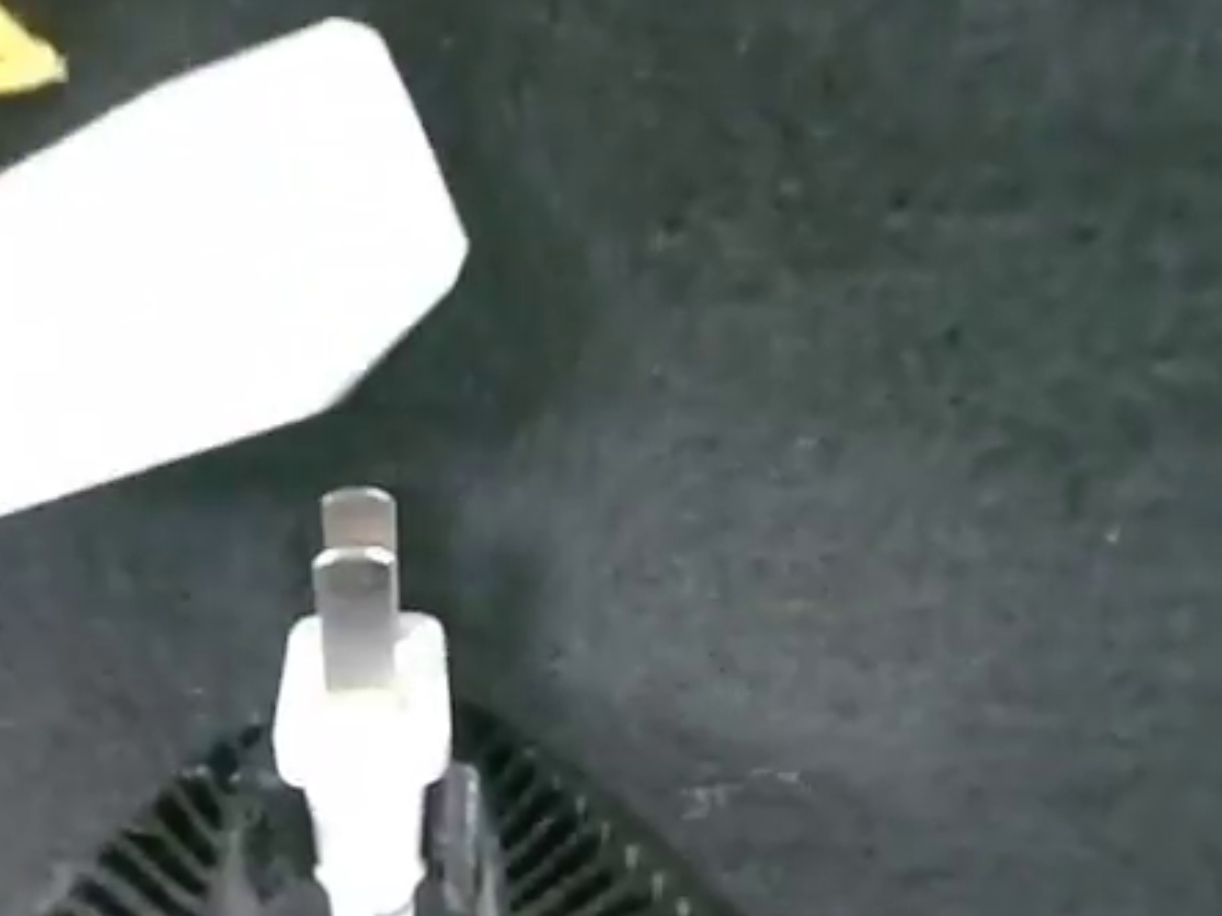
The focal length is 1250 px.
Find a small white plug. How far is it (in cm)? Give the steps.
Pixel: (359, 740)
Opposite edges: (274, 743), (444, 767)
Apparent span = sqrt((444 - 274)^2 + (767 - 743)^2) = 172 px
Actual span: about 1.6 cm
Distance from the camera = focal length * actual span / apparent span = 1250 * 1.6 / 172 = 11.6 cm
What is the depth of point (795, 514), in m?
0.118
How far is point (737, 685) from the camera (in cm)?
12.8
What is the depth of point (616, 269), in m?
0.110
